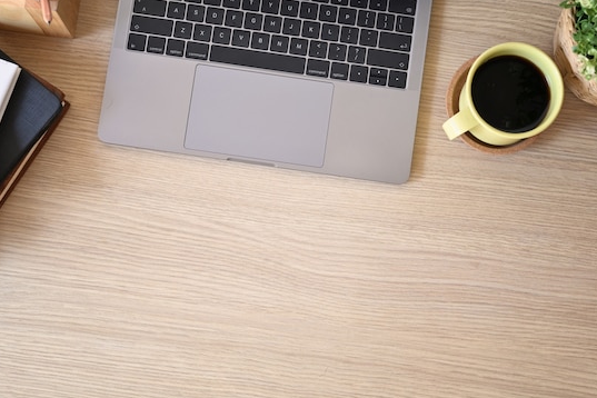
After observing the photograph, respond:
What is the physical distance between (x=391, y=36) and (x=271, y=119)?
0.60 feet

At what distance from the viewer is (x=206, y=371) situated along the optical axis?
79 centimetres

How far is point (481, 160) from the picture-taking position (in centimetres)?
83

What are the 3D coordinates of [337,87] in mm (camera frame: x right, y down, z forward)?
(48, -139, 812)

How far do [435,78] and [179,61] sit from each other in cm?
32

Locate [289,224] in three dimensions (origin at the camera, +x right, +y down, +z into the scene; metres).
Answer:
(-0.01, 0.03, 0.81)

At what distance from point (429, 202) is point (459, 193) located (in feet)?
0.13

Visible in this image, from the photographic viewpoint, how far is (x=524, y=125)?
781 mm

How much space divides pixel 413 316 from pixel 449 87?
29 cm

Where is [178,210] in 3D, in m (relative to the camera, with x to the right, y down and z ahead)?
(-0.15, 0.01, 0.80)

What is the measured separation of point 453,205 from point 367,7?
0.89ft

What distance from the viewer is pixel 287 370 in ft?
2.61

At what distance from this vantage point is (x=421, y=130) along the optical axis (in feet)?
2.71

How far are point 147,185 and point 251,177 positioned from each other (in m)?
0.13

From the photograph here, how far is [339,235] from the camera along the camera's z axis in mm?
815

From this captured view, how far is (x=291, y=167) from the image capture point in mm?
805

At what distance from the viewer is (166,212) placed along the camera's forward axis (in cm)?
80

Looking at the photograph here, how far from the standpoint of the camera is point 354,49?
2.67 feet
